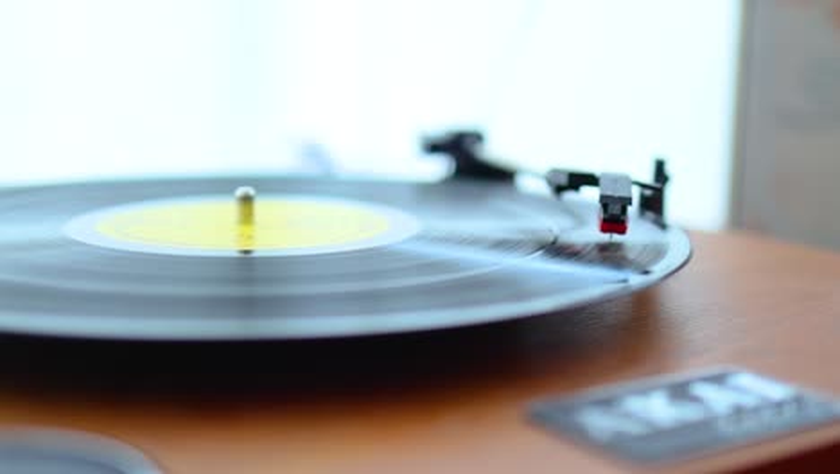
true distance the point at column 503, row 372 to the yellow record label at column 245, row 236	4 inches
the yellow record label depth value	18 inches
viewer distance to the point at column 367, row 359	15 inches
Distance (the point at column 367, row 359, the point at column 85, row 363)	3 inches
camera range to the point at column 85, row 363	15 inches
